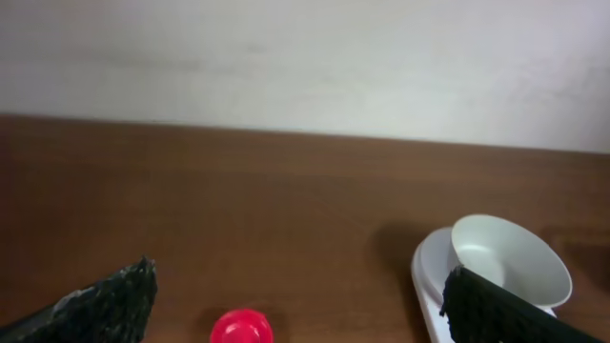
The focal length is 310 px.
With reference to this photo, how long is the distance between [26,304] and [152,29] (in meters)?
0.442

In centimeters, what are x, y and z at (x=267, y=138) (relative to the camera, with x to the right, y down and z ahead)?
(-7.8, -6.8, 63.4)

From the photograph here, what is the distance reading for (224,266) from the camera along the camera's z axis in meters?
0.385

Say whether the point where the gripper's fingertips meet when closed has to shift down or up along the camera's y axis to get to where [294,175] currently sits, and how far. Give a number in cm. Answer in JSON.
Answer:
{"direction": "up", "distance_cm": 2.7}

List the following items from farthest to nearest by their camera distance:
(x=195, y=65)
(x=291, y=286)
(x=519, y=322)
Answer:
(x=195, y=65) > (x=291, y=286) > (x=519, y=322)

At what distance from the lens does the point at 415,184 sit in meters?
0.562

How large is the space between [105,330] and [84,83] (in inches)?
26.12

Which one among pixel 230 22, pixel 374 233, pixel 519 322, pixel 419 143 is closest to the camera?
pixel 519 322

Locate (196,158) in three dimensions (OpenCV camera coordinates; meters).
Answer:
(-0.195, -0.024, 0.556)

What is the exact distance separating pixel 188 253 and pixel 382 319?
250 millimetres

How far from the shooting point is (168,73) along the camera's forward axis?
58.0 centimetres

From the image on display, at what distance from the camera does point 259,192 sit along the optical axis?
501mm

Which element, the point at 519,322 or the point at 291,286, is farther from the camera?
the point at 291,286

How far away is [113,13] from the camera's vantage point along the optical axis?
1.696ft

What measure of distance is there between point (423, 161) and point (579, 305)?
0.323 metres

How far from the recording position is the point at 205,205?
0.465m

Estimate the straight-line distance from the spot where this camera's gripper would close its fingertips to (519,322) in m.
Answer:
0.056

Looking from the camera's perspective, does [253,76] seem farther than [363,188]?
Yes

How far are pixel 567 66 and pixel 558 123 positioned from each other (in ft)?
0.444

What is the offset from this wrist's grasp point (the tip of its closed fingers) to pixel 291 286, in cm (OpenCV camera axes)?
(-1.6, 10.4, 27.8)

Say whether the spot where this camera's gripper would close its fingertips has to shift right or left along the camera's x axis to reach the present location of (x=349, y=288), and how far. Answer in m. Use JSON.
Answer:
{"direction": "right", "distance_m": 0.055}

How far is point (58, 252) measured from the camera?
14.77 inches

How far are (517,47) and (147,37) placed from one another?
2.234 ft

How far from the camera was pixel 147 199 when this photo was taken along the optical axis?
1.512ft

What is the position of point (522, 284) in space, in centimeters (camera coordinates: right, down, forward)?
(25.1, 13.0, 35.4)

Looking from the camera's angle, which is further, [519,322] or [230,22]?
[230,22]

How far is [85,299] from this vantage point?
0.068 m
